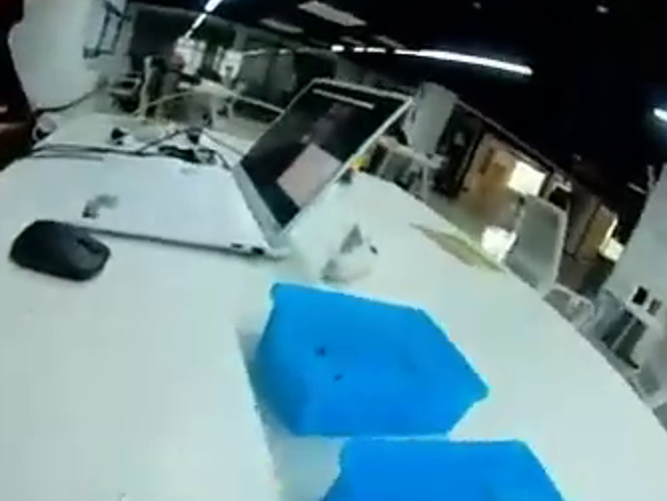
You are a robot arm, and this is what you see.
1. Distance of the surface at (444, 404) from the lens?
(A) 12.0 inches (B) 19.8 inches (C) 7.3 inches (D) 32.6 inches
(A)
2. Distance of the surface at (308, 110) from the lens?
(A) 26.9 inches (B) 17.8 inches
(A)
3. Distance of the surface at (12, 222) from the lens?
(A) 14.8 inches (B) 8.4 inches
(A)
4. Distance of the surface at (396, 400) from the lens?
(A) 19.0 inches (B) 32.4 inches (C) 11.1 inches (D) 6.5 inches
(C)
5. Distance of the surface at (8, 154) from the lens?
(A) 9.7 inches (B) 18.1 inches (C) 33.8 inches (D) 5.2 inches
(C)
